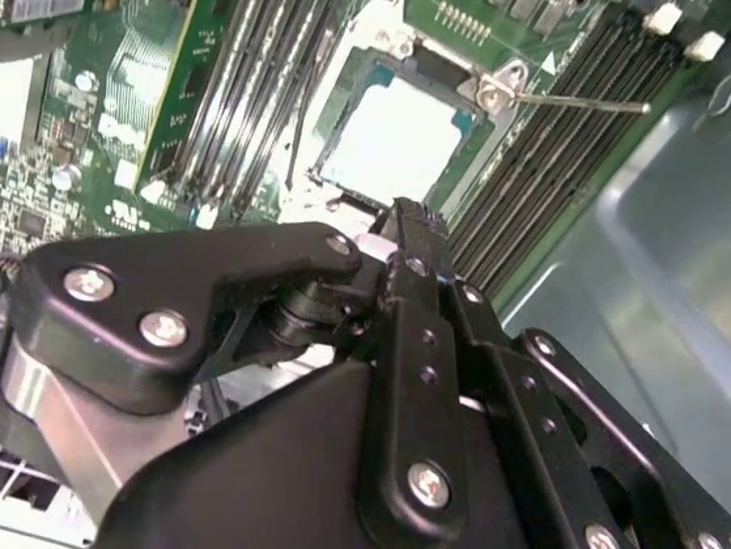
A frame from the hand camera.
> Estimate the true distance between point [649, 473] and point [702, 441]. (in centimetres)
~6.7 centimetres
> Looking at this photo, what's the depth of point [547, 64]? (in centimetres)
~19.8 centimetres
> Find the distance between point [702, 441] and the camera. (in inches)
~5.6 inches
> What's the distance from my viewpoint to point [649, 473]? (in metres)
~0.093 metres
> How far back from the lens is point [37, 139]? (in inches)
~8.6 inches
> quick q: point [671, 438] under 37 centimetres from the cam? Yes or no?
Yes
